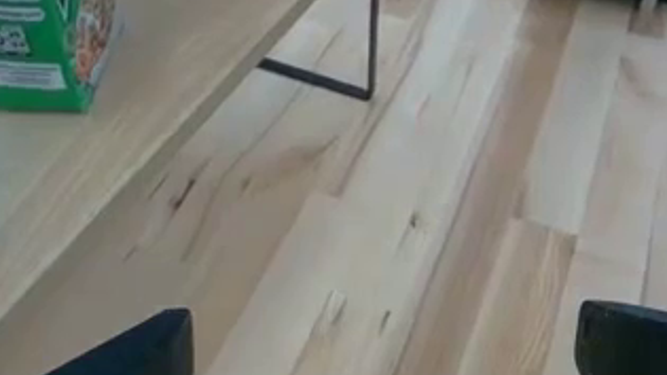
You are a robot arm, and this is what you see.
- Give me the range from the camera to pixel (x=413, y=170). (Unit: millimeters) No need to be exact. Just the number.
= 495
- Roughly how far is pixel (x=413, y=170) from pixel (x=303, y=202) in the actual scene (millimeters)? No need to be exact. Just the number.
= 84
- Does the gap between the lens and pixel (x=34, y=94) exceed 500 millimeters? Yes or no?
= No
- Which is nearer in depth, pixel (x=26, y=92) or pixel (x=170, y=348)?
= pixel (x=170, y=348)
